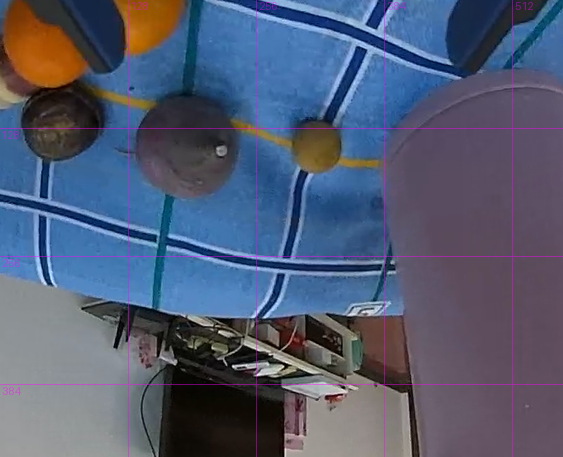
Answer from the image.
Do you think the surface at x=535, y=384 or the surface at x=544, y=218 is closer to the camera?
That would be the surface at x=535, y=384.
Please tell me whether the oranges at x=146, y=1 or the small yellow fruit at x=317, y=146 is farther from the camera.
The small yellow fruit, it's more distant.
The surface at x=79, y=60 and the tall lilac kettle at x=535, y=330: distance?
About 20.5 centimetres.
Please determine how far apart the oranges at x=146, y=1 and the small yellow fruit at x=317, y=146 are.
11.2 centimetres
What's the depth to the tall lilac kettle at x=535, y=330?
Maybe 13.5 centimetres.
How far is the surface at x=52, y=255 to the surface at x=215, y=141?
~14.6 centimetres
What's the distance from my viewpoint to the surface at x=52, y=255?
Approximately 25.4 centimetres.
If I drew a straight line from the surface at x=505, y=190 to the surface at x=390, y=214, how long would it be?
About 8.1 centimetres, straight-line.
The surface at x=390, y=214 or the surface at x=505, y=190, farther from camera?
The surface at x=390, y=214 is the more distant one.
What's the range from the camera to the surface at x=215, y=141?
19.5 centimetres from the camera.
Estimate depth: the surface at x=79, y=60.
Estimated at 15.2 centimetres.
